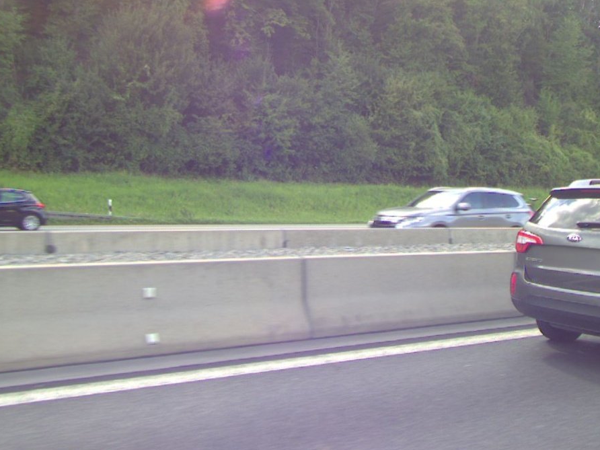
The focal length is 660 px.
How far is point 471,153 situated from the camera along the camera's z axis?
60.5m

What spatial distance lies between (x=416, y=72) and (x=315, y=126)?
48.1 feet

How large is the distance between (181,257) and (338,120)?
45.8m

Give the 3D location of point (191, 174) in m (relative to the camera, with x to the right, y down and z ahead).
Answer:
(-7.40, -3.30, 44.60)

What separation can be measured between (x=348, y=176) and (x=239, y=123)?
9.90 metres

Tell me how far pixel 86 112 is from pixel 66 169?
3.93 meters

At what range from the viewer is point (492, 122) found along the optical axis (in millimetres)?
64802

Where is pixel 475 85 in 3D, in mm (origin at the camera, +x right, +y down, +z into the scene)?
(19740, -15118, 74613)

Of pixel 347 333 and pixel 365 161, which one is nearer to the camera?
pixel 347 333

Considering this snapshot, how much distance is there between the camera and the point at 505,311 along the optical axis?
481 cm

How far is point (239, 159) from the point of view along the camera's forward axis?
47776 millimetres

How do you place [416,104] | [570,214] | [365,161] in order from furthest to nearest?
[416,104], [365,161], [570,214]

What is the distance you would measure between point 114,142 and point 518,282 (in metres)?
40.7

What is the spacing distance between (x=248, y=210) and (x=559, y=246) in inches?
1267

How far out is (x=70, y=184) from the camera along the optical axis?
3442 centimetres

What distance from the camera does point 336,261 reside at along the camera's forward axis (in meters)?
7.68

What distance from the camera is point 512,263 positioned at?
4802 millimetres

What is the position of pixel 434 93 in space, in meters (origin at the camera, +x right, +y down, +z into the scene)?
(12.22, -11.56, 60.61)

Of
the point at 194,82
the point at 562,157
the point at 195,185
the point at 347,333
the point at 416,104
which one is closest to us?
the point at 347,333

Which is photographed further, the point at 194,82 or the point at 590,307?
the point at 194,82

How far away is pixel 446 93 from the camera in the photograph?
60.1 meters

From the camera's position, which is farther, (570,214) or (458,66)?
(458,66)

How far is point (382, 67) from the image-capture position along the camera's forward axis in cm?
6009
